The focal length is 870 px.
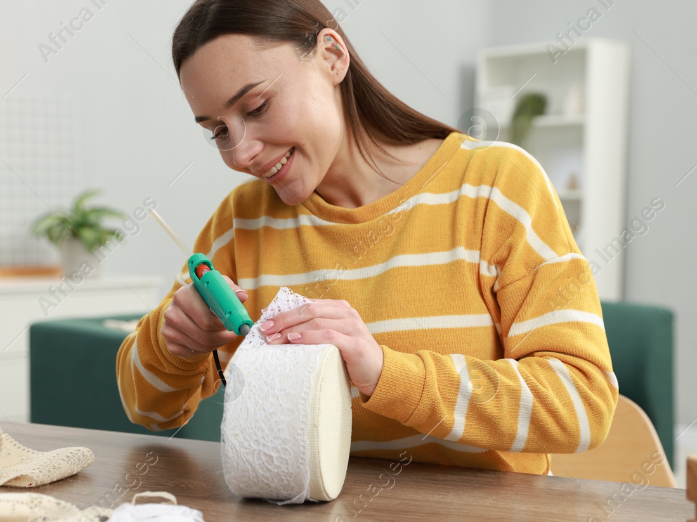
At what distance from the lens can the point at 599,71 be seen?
14.3 feet

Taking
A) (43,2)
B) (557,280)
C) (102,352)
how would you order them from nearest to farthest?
1. (557,280)
2. (102,352)
3. (43,2)

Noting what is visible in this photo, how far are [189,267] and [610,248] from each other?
3884 millimetres

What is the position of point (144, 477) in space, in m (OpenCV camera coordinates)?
(-0.22, 0.23, 0.94)

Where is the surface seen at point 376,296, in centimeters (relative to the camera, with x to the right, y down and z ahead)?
(4, 5, 115)

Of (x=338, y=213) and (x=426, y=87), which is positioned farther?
(x=426, y=87)

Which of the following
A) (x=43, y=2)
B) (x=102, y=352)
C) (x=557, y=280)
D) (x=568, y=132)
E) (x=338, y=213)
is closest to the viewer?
(x=557, y=280)

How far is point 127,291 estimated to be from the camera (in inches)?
143

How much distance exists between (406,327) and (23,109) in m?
2.97

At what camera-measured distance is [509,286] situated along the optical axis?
3.53ft

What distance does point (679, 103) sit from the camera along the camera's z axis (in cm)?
434

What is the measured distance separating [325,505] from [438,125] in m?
0.63

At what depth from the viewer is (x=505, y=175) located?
1.14 meters

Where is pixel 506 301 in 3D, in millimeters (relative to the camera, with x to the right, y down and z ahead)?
(196, 50, 1084)

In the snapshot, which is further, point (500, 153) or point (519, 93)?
point (519, 93)

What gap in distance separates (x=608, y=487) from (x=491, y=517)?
6.5 inches

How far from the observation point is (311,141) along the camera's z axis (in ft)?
3.70

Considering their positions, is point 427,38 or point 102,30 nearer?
point 102,30

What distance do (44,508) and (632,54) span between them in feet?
14.2

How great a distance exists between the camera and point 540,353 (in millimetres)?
1012

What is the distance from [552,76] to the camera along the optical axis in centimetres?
478

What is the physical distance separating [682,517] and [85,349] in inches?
73.6

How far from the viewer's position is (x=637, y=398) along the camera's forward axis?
84.1 inches
